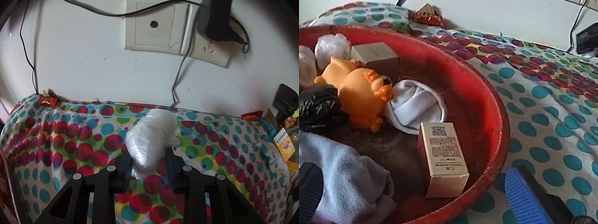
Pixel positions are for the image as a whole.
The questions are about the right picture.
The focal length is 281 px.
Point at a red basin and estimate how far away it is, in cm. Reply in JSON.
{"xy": [491, 106], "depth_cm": 27.7}
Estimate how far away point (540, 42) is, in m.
0.573
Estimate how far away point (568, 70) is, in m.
0.485
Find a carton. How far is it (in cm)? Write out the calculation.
Location: (443, 159)
Opposite edges: (426, 161), (464, 158)
Size in the image = √((464 − 426)² + (161 − 158)²) = 38 px
Real size ≈ 2.9 cm
Depth = focal length × real size ÷ size in the image = 281 × 2.9 ÷ 38 = 21.4 cm
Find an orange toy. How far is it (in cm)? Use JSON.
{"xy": [358, 92], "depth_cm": 25.1}
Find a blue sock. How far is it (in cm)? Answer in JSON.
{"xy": [335, 184], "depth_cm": 15.6}
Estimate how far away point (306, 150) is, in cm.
18.2
